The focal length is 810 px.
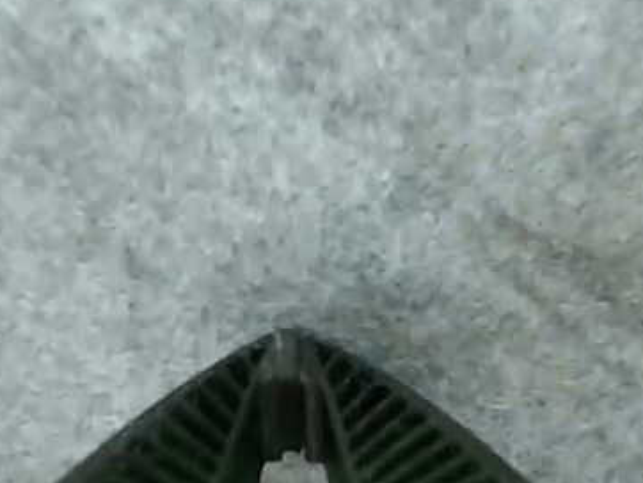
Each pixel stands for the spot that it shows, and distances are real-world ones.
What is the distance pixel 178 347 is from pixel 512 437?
53mm

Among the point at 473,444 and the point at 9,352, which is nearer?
the point at 473,444

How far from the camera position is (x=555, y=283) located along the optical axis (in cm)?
11.7

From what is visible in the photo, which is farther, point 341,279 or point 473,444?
point 341,279

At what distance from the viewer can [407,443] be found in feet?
0.32

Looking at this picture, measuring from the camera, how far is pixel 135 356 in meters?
0.12

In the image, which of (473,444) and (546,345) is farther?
(546,345)

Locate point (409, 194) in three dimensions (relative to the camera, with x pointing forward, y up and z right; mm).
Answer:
(113, 7, 12)

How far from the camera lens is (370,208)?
114mm

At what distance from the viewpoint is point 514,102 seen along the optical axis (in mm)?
108

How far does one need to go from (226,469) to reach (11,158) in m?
0.05

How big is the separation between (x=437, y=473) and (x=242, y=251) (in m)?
0.04

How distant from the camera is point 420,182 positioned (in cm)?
11.2

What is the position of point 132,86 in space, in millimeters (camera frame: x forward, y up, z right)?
(109, 21, -25)

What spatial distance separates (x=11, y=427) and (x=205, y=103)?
0.194ft

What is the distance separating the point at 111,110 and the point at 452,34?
0.154ft

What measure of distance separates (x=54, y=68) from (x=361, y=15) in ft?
0.14

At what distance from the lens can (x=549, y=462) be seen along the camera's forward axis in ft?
0.41

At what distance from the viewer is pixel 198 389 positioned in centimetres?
10.8

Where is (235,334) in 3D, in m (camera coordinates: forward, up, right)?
(0.120, -0.014, -0.013)

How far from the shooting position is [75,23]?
10.6 centimetres
